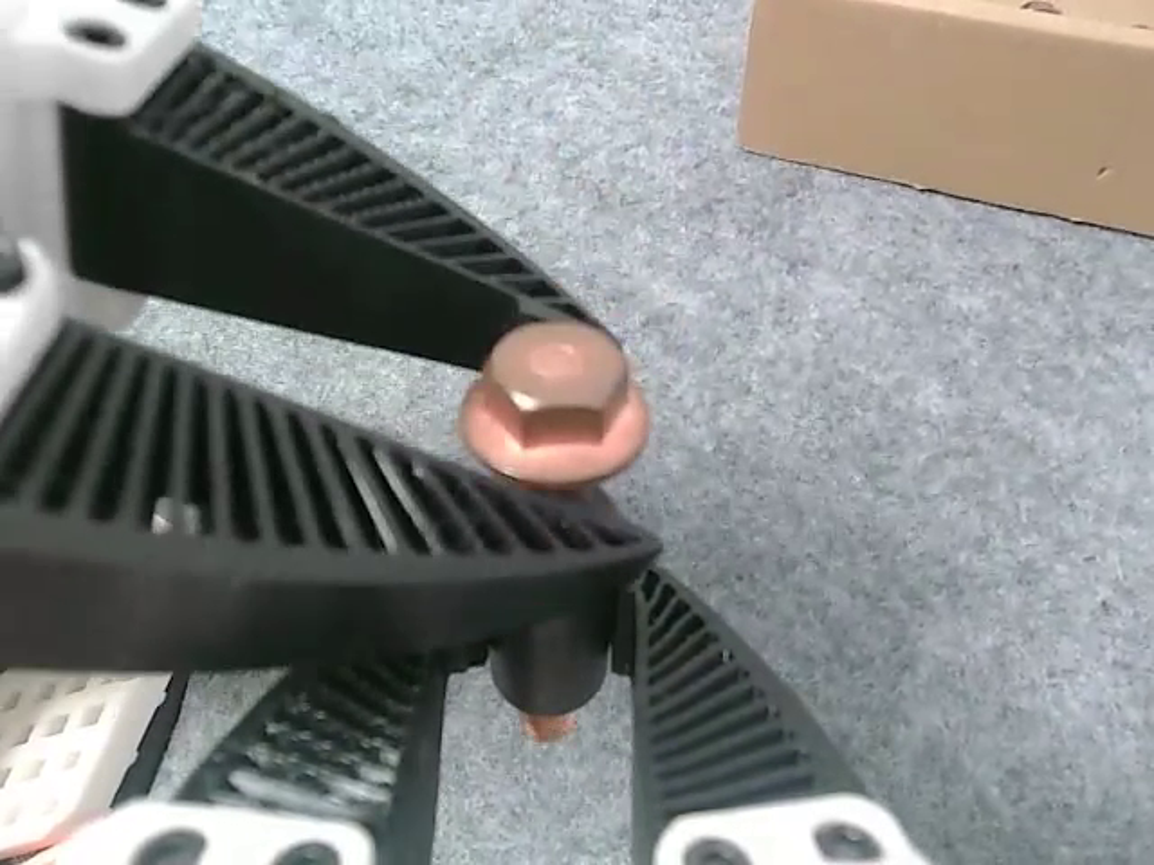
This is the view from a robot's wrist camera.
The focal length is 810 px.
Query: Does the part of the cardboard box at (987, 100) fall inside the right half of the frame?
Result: yes
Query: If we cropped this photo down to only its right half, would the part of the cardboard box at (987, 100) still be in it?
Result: yes
